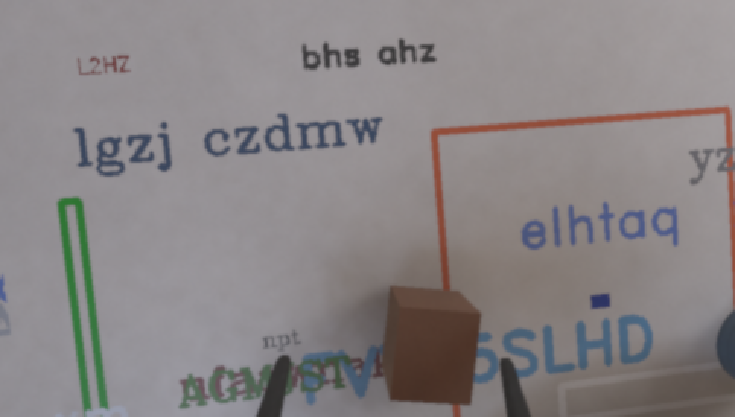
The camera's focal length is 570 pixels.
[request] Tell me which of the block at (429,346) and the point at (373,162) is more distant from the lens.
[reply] That would be the point at (373,162).
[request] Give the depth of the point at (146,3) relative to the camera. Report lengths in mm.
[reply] Estimated at 172 mm.
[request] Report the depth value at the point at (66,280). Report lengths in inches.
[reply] Close to 6.9 in.
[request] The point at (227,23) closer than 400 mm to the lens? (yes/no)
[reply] yes
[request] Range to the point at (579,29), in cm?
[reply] 17.9 cm or so.
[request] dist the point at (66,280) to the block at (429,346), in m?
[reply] It comes to 0.110 m.
